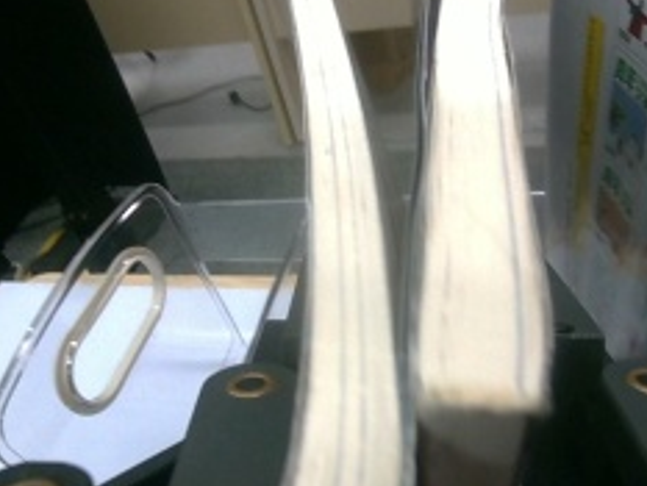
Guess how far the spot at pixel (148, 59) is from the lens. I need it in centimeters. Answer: Depth: 250.7 cm.
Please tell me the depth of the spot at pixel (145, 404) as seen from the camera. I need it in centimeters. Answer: It's 38.4 cm away.
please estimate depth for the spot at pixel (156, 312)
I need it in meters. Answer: Looks like 0.299 m.
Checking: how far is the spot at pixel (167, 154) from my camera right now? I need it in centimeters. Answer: Approximately 192.2 cm.
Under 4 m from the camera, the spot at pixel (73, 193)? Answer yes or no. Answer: Yes
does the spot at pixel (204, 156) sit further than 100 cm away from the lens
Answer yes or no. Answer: Yes
